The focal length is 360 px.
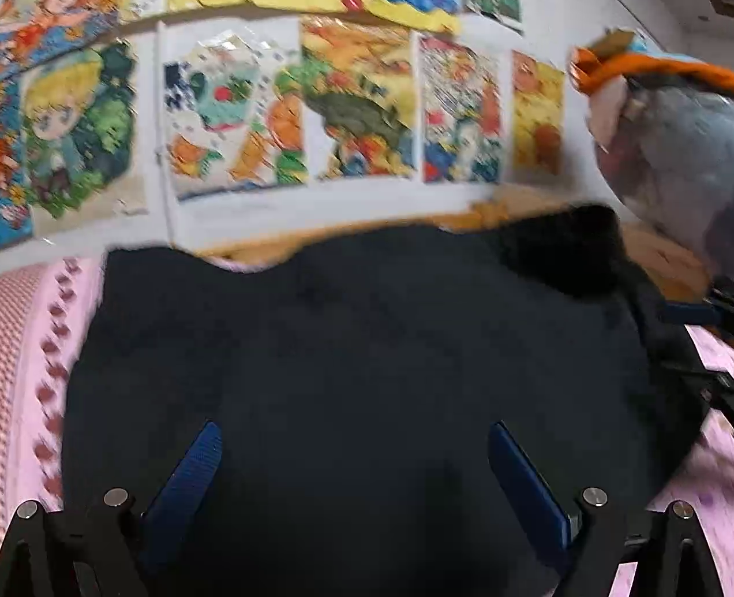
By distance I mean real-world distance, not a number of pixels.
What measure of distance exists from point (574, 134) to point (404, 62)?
68.6cm

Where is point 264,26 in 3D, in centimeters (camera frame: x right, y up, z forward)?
(-18.7, 52.4, 51.4)

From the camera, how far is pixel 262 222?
2.212 ft

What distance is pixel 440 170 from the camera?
2.648 ft

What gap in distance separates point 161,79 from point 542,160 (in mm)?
1010

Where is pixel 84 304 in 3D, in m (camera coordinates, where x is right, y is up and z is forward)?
(-0.280, 0.000, 0.274)

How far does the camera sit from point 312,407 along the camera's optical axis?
0.147 metres

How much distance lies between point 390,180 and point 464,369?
2.178 feet

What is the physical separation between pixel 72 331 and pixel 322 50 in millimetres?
650

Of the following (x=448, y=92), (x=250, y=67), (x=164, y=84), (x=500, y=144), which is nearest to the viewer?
(x=164, y=84)

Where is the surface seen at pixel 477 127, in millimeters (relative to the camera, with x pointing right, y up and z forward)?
(282, 439, 805)

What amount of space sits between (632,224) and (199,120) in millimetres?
837

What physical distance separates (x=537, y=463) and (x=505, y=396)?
79 millimetres

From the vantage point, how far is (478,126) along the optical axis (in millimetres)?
803

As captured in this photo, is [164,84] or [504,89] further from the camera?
[504,89]

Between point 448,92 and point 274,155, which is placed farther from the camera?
point 448,92

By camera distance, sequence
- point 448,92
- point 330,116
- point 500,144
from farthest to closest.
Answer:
point 500,144 > point 448,92 > point 330,116

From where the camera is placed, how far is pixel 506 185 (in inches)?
32.67

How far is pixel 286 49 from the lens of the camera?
0.554m

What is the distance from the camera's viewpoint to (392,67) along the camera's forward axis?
2.149 ft

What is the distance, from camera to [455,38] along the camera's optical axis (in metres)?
0.679

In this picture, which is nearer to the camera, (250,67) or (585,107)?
(250,67)

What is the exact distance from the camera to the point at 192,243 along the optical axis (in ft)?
2.055
